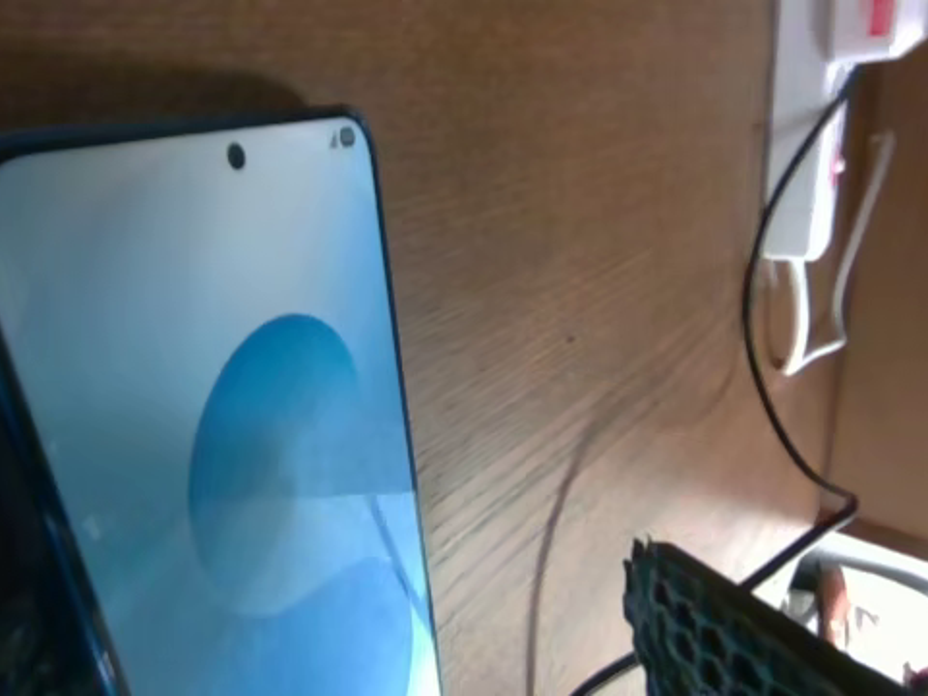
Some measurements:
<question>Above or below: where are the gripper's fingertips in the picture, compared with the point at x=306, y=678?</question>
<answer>above</answer>
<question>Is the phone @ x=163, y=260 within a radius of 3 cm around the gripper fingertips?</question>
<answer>no</answer>
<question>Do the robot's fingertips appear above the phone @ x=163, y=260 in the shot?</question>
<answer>no</answer>
